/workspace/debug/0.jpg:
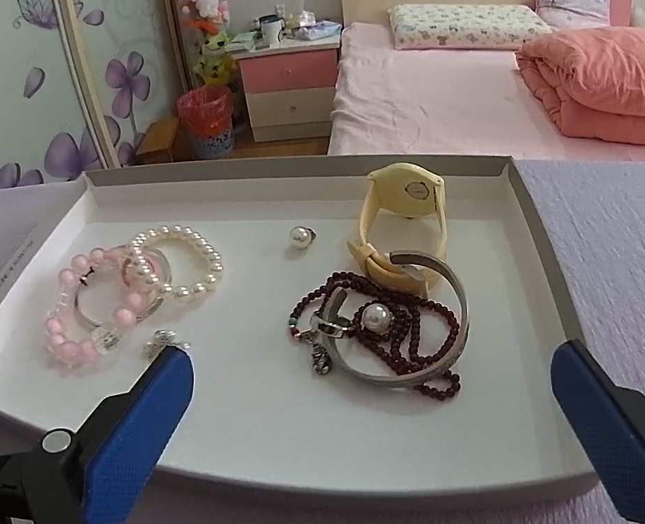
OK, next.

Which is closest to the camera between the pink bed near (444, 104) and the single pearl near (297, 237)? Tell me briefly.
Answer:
Should be the single pearl.
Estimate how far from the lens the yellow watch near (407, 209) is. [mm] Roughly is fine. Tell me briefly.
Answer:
Somewhere near 254 mm.
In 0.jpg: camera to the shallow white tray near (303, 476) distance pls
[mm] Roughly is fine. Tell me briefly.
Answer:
The depth is 158 mm.
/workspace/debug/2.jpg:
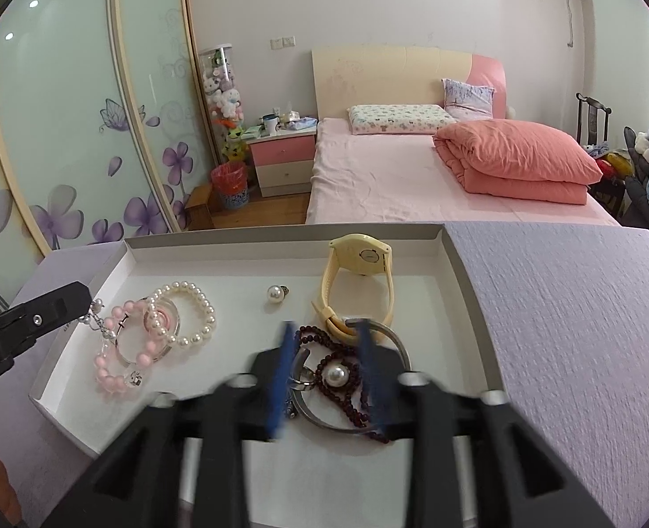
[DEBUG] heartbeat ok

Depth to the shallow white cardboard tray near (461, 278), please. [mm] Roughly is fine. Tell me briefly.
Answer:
I'd say 167 mm.
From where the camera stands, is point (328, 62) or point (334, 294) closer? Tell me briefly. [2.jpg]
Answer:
Point (334, 294) is in front.
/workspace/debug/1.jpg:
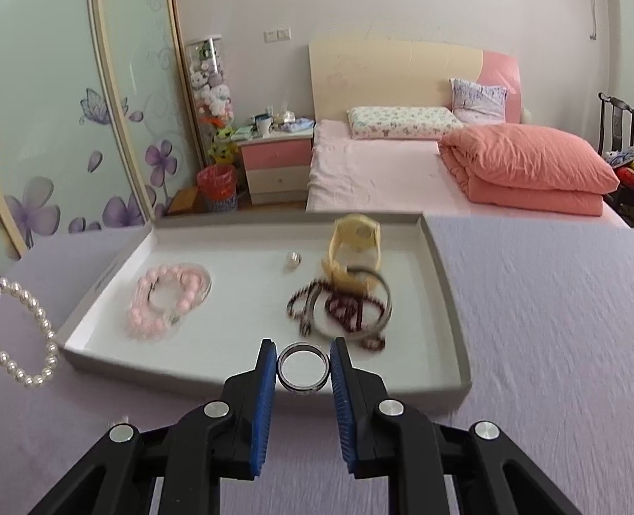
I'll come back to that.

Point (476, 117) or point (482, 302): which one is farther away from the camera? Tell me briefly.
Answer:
Point (476, 117).
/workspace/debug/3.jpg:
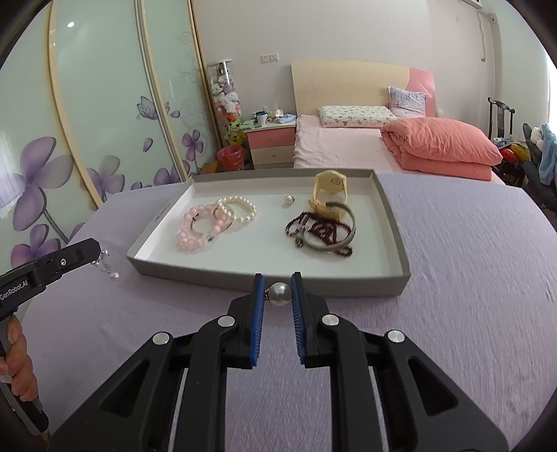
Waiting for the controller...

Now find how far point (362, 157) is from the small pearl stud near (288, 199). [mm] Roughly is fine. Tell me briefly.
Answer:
Looks like 958 mm.
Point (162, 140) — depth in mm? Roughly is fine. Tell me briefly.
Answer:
I'd estimate 1300 mm.
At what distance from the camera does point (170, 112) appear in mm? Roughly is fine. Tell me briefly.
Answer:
It's roughly 1310 mm from the lens.
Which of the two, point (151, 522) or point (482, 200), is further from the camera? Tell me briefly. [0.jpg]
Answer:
Point (482, 200), by depth.
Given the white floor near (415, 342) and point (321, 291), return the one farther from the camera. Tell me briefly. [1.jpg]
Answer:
The farther one is point (321, 291).
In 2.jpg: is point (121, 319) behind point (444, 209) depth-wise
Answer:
no
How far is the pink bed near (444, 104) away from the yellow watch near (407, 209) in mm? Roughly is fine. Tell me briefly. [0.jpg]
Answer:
approx 963 mm
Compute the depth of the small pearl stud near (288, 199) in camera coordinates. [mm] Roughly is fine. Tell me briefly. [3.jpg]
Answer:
Somewhere near 311 mm.
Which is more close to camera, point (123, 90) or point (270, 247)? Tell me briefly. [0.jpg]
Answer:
Point (270, 247), it seems.
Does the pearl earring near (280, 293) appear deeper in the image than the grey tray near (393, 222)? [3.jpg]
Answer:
no
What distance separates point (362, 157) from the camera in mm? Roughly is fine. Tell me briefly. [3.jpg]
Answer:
The camera is 1085 mm from point (362, 157).
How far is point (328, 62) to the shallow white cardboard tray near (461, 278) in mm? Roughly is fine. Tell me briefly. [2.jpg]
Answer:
Best guess: 1914 mm.
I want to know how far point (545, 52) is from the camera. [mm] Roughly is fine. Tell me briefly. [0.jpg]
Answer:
Close to 975 mm.
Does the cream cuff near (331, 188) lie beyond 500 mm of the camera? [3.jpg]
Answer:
no
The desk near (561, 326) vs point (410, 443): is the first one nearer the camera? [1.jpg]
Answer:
no
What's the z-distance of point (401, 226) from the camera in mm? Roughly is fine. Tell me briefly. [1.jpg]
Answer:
About 324 mm from the camera.
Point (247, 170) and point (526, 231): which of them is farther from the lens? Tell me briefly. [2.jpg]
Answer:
Point (247, 170) lies farther out.
